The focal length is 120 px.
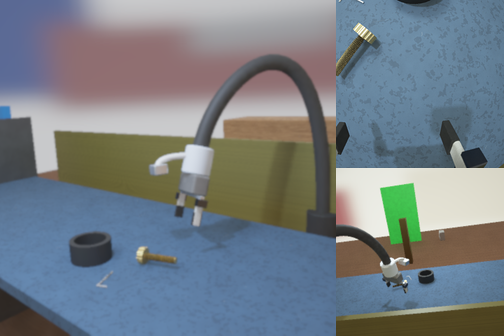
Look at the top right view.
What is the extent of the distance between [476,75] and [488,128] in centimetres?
10.1

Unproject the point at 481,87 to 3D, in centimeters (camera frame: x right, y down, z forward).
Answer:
(10.5, 0.5, 18.8)

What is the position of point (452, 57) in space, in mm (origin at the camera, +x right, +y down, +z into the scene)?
(51, -40, 184)

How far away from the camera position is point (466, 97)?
188mm

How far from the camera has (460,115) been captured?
18.9 cm

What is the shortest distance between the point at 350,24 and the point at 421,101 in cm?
18.5

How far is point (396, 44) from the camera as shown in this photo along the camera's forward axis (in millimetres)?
179

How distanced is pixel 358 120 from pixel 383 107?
0.06 metres

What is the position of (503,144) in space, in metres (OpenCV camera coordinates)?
(0.188, 0.127, 0.198)

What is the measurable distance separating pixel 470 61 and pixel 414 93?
0.343 ft

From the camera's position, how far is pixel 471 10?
18.1 cm

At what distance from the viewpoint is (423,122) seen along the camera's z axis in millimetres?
187

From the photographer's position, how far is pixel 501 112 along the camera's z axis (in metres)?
0.19

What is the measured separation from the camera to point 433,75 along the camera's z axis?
18.4 centimetres

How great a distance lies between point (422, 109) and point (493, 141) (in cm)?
16.5

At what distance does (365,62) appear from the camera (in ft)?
0.59

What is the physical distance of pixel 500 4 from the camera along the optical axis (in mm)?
182
